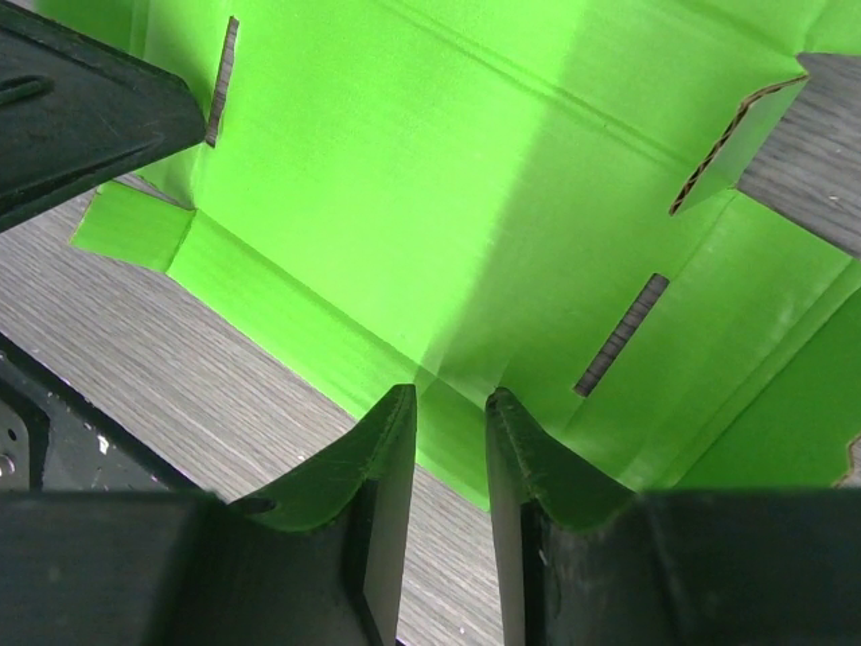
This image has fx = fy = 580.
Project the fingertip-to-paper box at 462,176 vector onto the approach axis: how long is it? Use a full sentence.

Projected onto the approach axis, the distance from the fingertips to the paper box at 462,176 comes to 1.2 inches.

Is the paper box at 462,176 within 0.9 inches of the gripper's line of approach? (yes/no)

No

